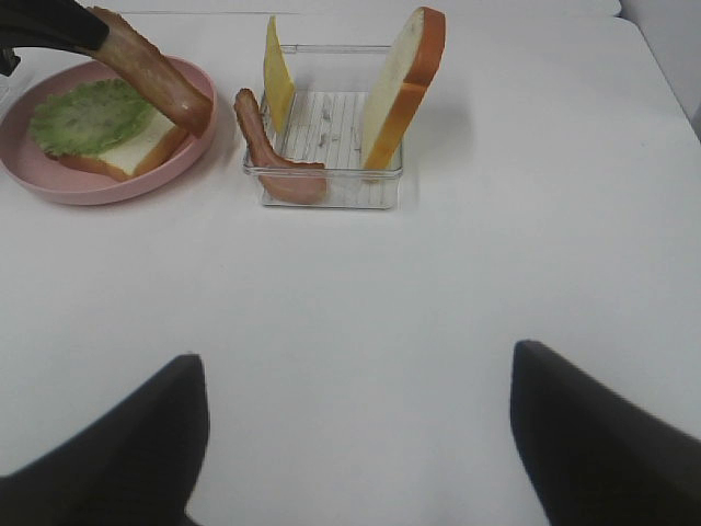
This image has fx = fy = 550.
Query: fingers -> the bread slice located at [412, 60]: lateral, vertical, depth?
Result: Right by 2.1 inches; up by 2.1 inches; forward by 13.2 inches
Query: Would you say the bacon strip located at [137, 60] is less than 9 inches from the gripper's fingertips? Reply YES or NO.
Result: NO
